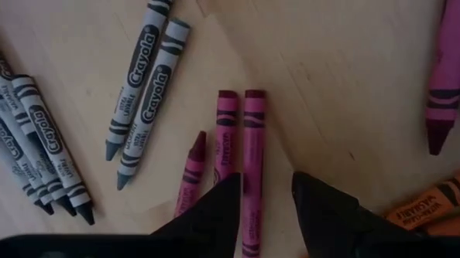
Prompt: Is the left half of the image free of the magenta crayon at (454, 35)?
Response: yes

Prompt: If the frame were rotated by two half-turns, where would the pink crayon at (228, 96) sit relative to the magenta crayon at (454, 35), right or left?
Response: left

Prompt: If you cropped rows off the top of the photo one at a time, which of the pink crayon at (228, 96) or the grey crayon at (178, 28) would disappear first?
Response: the grey crayon

